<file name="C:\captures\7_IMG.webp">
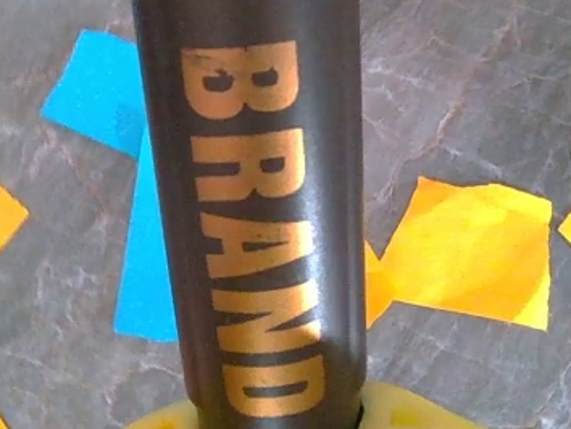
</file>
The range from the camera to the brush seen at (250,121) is 6.0 centimeters.
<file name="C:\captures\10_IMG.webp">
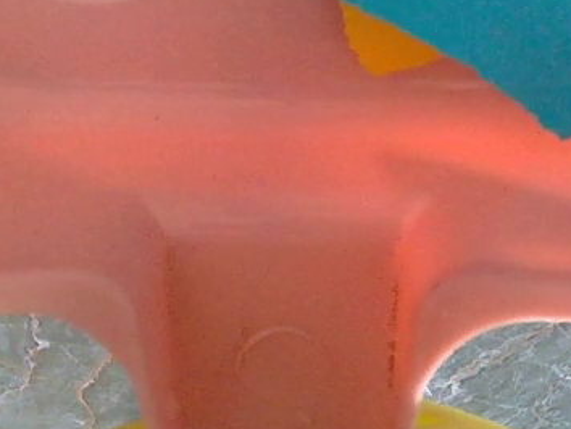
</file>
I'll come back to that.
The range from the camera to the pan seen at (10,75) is 7.2 centimeters.
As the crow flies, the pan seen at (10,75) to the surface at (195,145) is 2.4 centimeters.
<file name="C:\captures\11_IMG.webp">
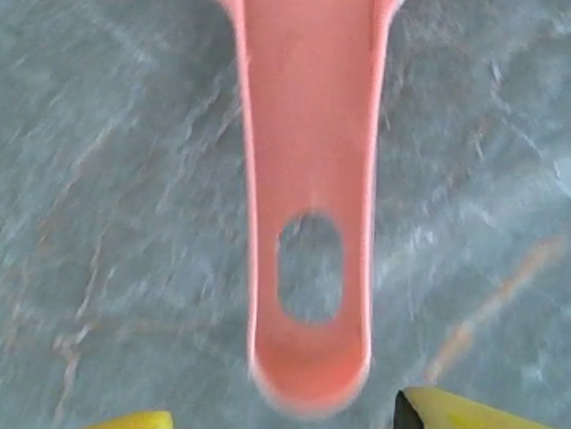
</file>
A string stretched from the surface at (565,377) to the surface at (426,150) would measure 8.1 centimeters.
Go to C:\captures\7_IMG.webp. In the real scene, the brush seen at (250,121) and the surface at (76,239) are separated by 17.5 centimeters, point to point.
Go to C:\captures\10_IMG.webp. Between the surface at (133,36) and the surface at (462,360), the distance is 10.4 centimeters.
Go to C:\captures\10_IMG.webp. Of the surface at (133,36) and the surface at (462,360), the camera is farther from the surface at (462,360).
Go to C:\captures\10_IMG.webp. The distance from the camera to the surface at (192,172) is 6.7 centimeters.
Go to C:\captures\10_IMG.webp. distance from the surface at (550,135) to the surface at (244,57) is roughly 3.5 centimeters
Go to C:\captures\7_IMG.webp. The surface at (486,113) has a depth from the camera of 22.6 centimeters.
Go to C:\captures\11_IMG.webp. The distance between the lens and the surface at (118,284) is 17.0 centimeters.
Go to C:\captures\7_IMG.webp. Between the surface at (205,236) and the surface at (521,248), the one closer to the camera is the surface at (205,236).
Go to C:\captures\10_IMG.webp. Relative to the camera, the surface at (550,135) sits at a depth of 6.8 centimeters.
